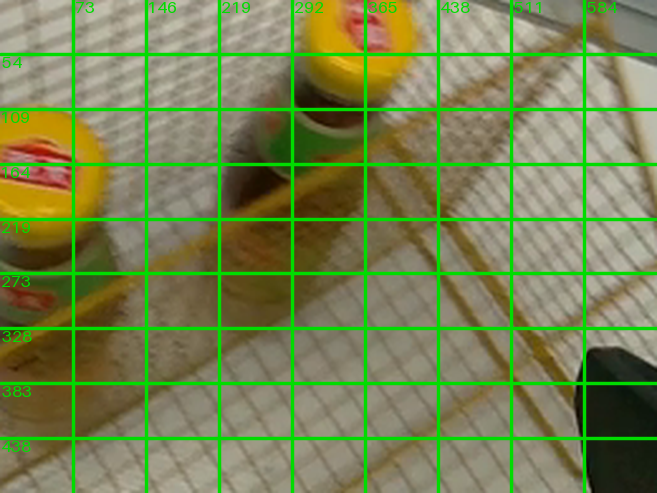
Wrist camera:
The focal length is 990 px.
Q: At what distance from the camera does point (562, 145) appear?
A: 0.556 m.
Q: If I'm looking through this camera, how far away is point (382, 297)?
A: 0.493 m.
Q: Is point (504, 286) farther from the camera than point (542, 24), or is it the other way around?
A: Point (542, 24).
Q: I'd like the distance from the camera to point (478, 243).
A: 0.519 m.
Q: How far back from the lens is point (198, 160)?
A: 0.493 m.
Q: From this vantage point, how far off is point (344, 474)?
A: 0.458 m.
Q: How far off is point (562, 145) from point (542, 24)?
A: 0.086 m.
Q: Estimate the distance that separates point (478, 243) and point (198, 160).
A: 0.152 m.
